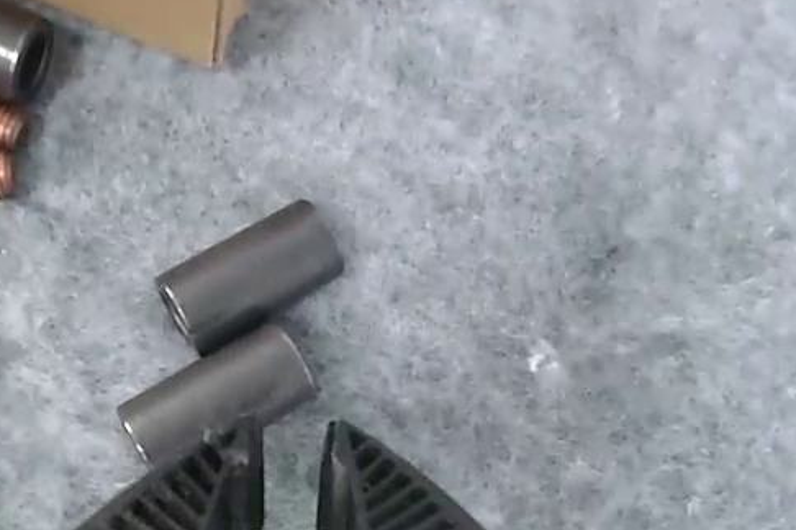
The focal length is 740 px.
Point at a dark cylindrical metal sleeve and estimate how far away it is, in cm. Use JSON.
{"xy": [218, 393], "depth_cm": 14.0}
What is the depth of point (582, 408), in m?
0.17
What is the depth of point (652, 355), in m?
0.17
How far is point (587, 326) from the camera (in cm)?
16.9
